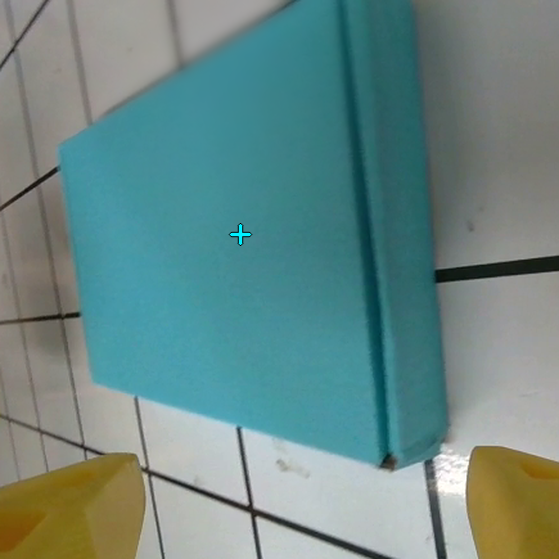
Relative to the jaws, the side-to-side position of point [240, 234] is 19 millimetres left.
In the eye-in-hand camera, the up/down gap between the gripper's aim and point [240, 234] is 14 millimetres up.
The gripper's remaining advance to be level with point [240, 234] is 91 millimetres.
